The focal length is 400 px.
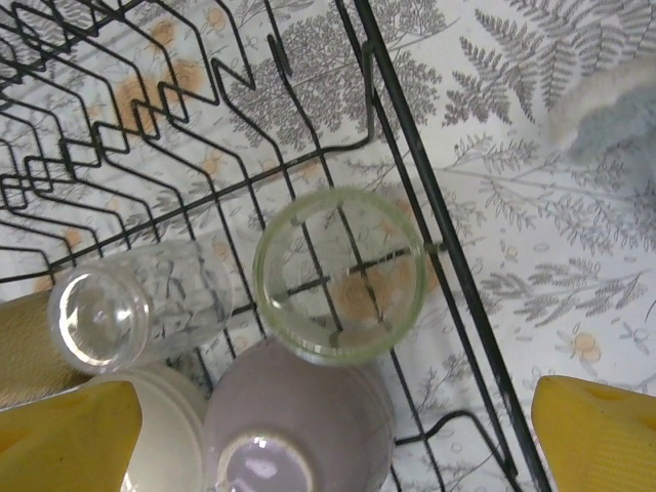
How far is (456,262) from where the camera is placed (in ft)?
0.455

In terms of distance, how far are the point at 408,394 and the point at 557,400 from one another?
187 mm

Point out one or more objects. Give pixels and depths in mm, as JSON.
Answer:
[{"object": "pale-green cup", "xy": [338, 275], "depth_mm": 271}]

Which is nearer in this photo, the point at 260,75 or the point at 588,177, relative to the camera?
the point at 588,177

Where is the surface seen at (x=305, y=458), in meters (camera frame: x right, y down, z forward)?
(-0.012, 0.099, 0.185)

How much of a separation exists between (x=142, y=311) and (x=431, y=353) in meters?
0.173

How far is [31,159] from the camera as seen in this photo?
32.0cm

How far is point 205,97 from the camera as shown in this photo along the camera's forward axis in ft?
0.948

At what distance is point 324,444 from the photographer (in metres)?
0.190

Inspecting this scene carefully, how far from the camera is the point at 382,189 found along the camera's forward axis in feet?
0.857

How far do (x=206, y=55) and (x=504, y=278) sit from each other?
25.6 centimetres

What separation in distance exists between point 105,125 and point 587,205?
0.342m

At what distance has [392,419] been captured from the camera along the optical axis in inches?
9.10

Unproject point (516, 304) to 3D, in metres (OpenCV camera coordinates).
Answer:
(0.114, 0.036, 0.244)

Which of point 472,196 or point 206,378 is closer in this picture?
point 472,196

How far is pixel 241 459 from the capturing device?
19.2 centimetres

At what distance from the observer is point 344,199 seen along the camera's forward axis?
0.129 metres
